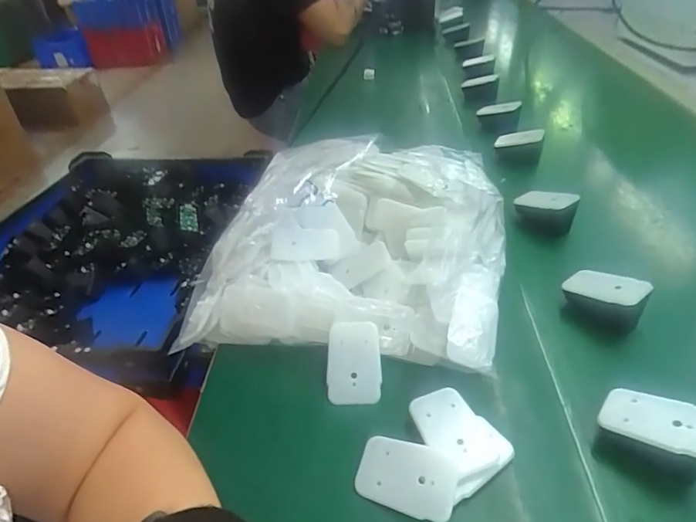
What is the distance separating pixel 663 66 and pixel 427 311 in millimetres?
793

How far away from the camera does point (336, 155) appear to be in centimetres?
52.4

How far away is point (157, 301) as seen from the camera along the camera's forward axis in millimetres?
764

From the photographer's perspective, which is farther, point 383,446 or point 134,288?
point 134,288

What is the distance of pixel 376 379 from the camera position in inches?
15.33

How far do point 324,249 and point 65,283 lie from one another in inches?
19.46

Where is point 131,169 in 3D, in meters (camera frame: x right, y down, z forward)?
(-0.426, -0.180, 0.930)

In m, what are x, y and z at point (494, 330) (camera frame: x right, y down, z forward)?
(0.125, 0.059, 0.404)

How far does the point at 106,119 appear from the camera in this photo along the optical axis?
6.782ft

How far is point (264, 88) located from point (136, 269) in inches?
27.84

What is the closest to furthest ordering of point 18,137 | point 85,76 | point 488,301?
point 488,301 < point 18,137 < point 85,76

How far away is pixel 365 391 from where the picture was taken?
1.272 feet

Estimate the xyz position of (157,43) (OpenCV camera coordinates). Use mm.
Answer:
(-891, -1017, 2213)

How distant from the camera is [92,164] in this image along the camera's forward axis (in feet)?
3.122

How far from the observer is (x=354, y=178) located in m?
0.520

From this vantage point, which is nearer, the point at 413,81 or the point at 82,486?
the point at 82,486

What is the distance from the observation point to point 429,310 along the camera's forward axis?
40.7 centimetres

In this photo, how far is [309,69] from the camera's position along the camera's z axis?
119.5 centimetres

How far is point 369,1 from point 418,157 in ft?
2.575

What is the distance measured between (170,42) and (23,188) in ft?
3.060

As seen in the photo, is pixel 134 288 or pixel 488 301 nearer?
pixel 488 301

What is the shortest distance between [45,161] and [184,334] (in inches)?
72.41

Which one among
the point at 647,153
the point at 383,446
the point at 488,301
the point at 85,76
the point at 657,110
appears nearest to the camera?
the point at 383,446
